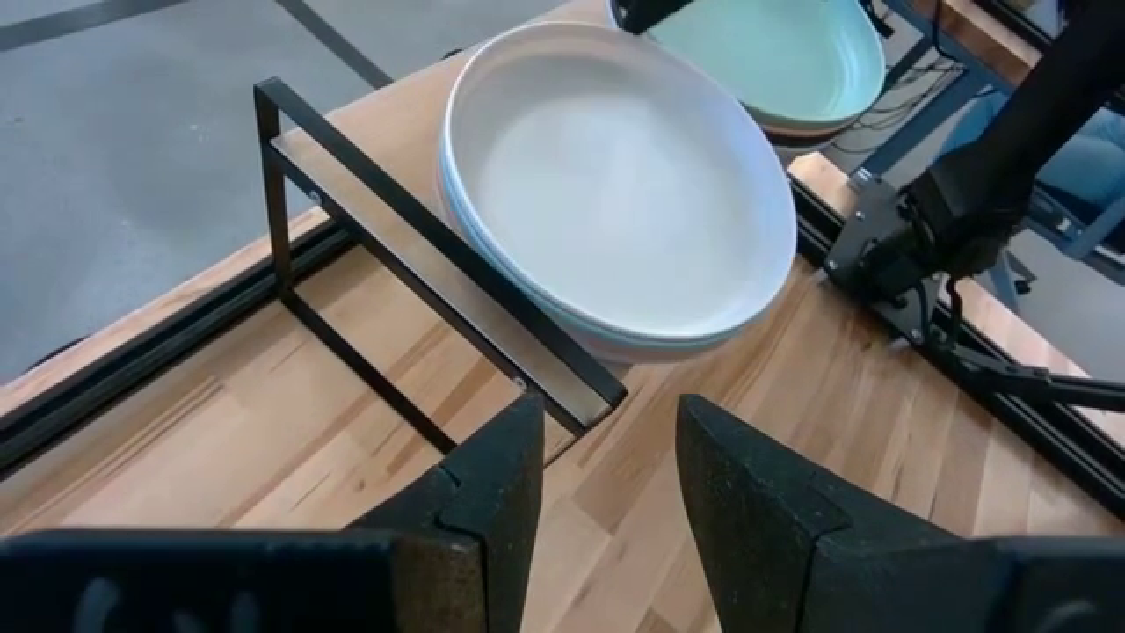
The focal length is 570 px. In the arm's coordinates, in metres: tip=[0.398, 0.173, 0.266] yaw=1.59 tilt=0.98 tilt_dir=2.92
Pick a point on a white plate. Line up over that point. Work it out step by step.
White plate: at (619, 183)
Going straight down, the gripper lands at: (427, 605)
Offset right in the picture: about 0.051 m
Offset up in the picture: about 0.178 m
Picture right, in the arm's axes = (cos(yaw), sin(yaw)) = (cos(1.59), sin(1.59)) = (-0.019, 1.000)
Picture up, in the arm's axes = (-sin(yaw), cos(yaw)) = (-1.000, -0.019)
Move = offset right * picture right + offset up * picture up = 0.051 * (-0.019, 1.000) + 0.178 * (-1.000, -0.019) = (-0.179, 0.048) m
Target = tip + move = (0.398, 0.173) + (-0.179, 0.048) = (0.219, 0.221) m
Length of the move = sqrt((-0.179)^2 + 0.048^2) = 0.185 m
Already lined up (within 0.02 m)? 0.185 >= 0.02, so no
